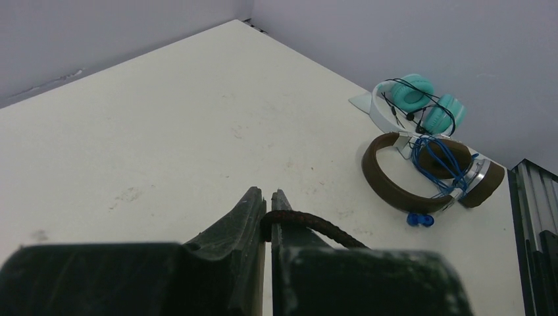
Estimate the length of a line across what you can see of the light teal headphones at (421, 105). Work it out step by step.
Real size ~ 15.4 cm
Opposite edges: (393, 86), (456, 128)
Apparent size = sqrt((456 - 393)**2 + (128 - 86)**2) = 76 px
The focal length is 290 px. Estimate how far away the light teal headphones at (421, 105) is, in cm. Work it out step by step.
Distance from the camera = focal length * real size / apparent size = 290 * 15.4 / 76 = 58.8 cm
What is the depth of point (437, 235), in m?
0.418
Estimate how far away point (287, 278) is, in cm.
3.2
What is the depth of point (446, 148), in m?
0.452
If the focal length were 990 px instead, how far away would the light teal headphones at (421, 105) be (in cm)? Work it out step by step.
Distance from the camera = focal length * real size / apparent size = 990 * 15.4 / 76 = 200.6 cm
